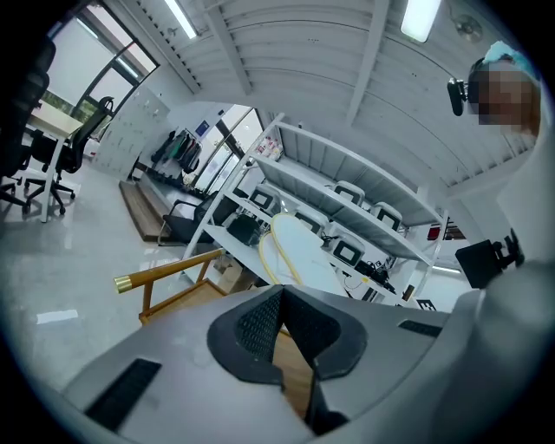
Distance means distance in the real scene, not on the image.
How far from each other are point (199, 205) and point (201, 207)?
49mm

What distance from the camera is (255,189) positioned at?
131.8 cm

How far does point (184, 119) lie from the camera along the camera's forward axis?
2412 mm

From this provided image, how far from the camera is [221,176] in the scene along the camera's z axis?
539.3 cm

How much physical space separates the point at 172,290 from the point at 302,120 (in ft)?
9.041

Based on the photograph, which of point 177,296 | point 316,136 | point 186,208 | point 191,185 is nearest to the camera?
point 177,296

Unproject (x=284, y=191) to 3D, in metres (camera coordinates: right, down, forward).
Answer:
(0.043, -0.396, 1.649)

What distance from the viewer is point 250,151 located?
1111mm

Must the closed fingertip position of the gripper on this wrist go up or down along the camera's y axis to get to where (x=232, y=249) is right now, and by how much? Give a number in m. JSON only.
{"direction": "down", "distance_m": 0.176}

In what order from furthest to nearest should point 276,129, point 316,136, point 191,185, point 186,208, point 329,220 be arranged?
point 191,185 → point 186,208 → point 329,220 → point 276,129 → point 316,136

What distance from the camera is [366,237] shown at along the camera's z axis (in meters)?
1.386

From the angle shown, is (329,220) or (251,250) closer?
(251,250)

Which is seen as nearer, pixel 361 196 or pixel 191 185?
pixel 361 196

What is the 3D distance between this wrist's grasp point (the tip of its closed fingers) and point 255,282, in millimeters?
1236

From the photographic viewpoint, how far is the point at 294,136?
3.961ft

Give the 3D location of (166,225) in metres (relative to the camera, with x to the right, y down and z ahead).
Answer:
(-1.397, 0.035, 1.291)

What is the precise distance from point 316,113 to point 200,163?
13.747 feet

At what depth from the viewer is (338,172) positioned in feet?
4.453

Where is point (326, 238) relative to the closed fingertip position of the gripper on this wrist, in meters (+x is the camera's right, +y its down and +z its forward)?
(0.408, 0.102, 1.064)

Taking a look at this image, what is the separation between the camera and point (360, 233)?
1421 mm

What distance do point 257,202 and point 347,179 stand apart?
104.3 centimetres

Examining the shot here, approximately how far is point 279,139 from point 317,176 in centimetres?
66.1

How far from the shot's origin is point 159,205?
1.702m

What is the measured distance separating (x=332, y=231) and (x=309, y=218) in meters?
0.721

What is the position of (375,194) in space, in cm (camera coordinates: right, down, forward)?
(105.2, -30.7, 126.7)

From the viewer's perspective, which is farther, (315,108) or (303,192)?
(315,108)

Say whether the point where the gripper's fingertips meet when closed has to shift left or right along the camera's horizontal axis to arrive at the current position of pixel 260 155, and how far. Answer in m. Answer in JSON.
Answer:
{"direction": "left", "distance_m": 0.194}
